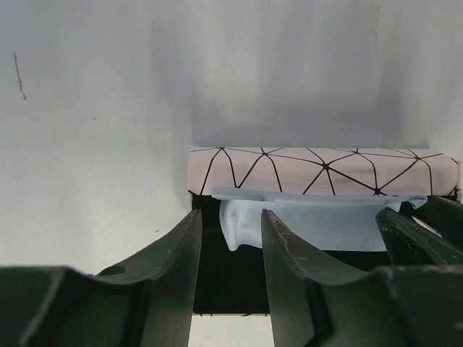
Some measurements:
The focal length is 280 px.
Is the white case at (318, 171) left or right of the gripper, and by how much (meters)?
0.051 m to the right.
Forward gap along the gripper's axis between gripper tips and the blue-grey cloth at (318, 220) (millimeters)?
Approx. 16 mm.
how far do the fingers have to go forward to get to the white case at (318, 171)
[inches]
Approx. 0.9 in.
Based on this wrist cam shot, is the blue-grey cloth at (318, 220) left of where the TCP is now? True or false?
False.
